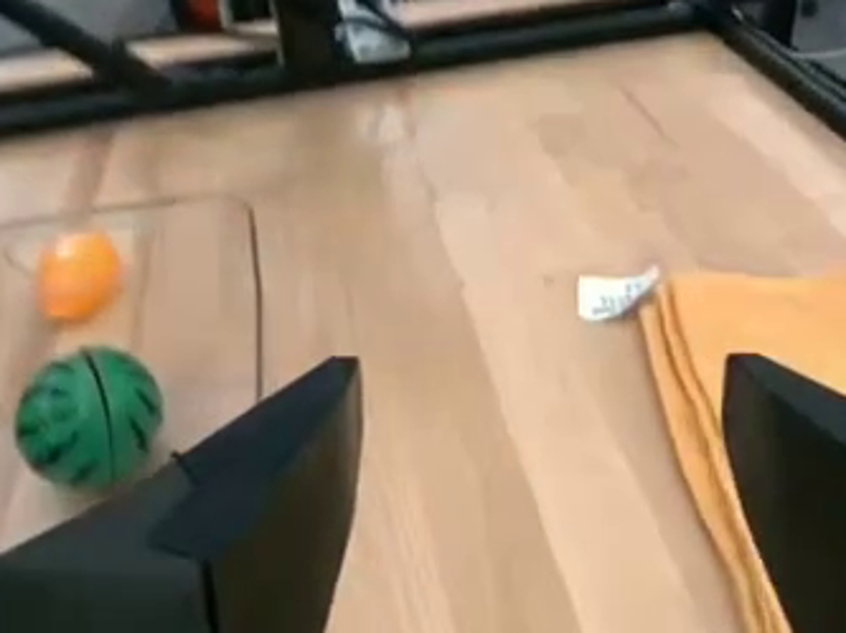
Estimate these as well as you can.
1. relative position of the ball near (92,400) wrt fingertips in gripper coords
[cm]
Head 17.1 cm left, 13.0 cm down and 21.3 cm forward.
